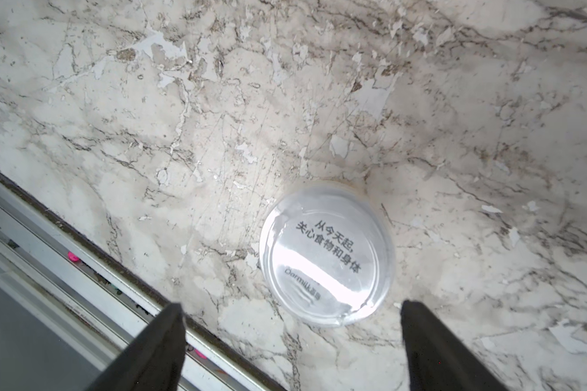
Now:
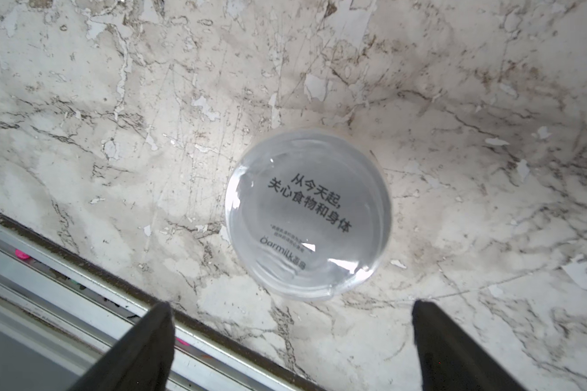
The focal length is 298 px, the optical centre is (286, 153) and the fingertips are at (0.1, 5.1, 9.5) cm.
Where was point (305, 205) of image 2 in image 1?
[325, 246]
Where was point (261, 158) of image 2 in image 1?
[293, 205]
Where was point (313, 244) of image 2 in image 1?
[327, 279]
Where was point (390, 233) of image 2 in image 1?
[394, 278]
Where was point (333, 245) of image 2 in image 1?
[345, 282]
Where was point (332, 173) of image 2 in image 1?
[348, 222]
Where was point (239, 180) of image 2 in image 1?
[274, 220]
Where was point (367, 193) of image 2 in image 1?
[374, 243]
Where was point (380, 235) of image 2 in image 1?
[383, 278]
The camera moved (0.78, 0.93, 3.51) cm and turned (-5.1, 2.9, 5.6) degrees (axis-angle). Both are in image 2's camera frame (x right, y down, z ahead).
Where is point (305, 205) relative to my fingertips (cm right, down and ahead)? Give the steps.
In image 1: (325, 246)
Lens distortion: small, but non-square pixels can throw off triangulation
Depth by eye ≈ 12.5 cm
Right of the camera ≈ 0.8 cm
Down from the camera ≈ 2.0 cm
From the fingertips = (right, down, depth) - fingertips = (0.8, 2.0, 12.5) - (0.1, 5.1, 9.5) = (0.7, -3.1, 3.0) cm
Would the fingertips close on that exact spot? no
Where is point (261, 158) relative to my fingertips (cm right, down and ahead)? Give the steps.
In image 1: (293, 205)
Lens distortion: small
With the camera's turn undone = (293, 205) rotated by (5.1, -2.9, -5.6) degrees = (282, 178)
Shift in x = 282 - 261 = 21 px
Pixels from centre = 282 - 286 = -4 px
Depth = (focal length × move right - pixels from centre × move ahead) / shift = (298 × 0.78 - (-4) × 3.51) / 21 = (232.44 - (-14.04)) / 21 = 246.48 / 21 = 11.7 cm
Right of the camera = (x - centre x) × depth / focal length = (261 - 286) × 11.7 / 298 = -1.0 cm
Down from the camera = (y - centre y) × depth / focal length = (158 - 153) × 11.7 / 298 = 0.2 cm
From the fingertips = (right, down, depth) - fingertips = (-1.0, 0.2, 11.7) - (0.1, 5.1, 9.5) = (-1.1, -4.9, 2.2) cm
Would the fingertips close on that exact spot? no
